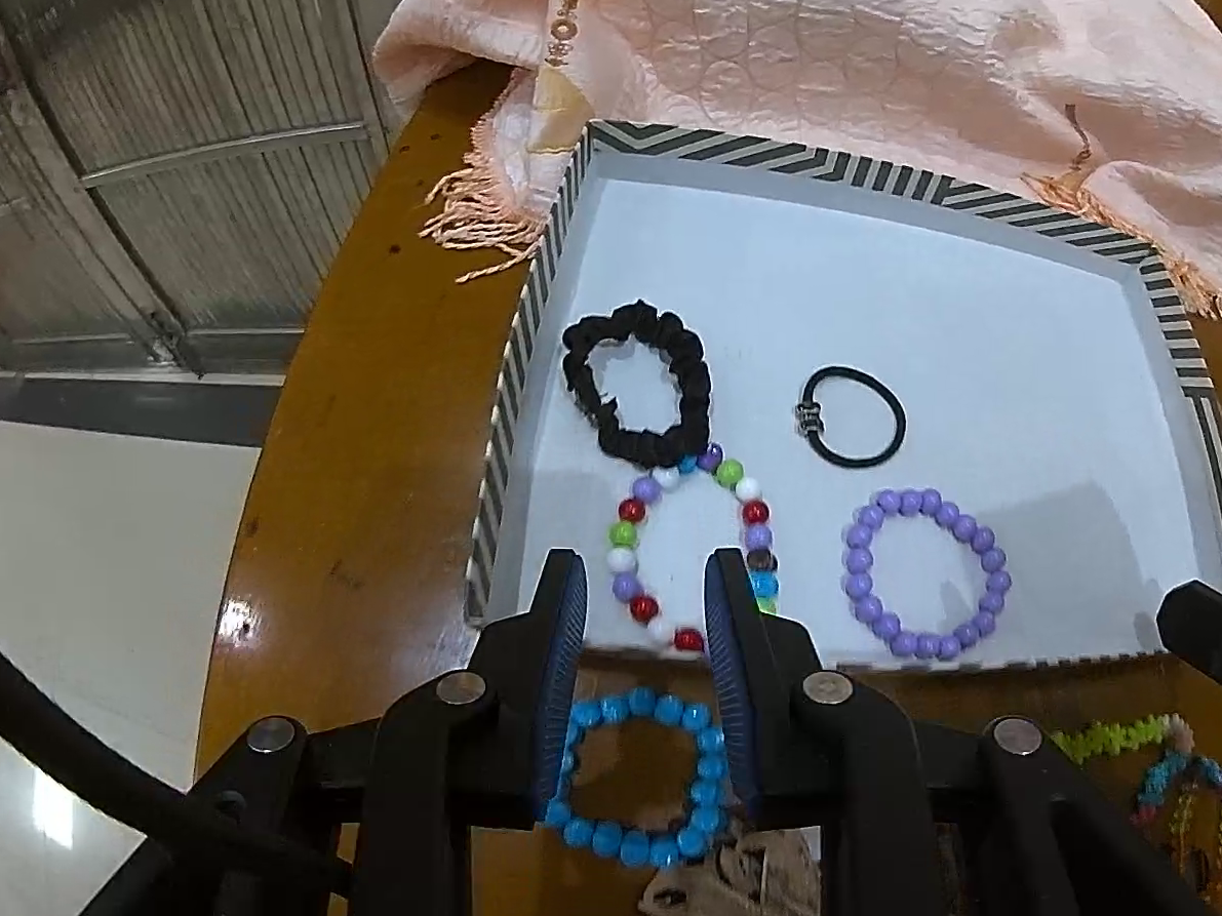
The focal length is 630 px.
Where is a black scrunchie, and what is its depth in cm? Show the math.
Pixel: (638, 322)
Endpoints: (580, 407), (706, 368)
Size in pixels = √((706 − 580)² + (407 − 368)²) = 132 px
Real size ≈ 5.0 cm
Distance from the camera = focal length × real size / size in pixels = 630 × 5.0 / 132 = 23.9 cm
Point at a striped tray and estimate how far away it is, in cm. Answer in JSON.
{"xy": [1032, 335], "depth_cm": 27.3}
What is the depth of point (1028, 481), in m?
0.234
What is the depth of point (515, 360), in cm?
21.5
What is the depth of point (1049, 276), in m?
0.295
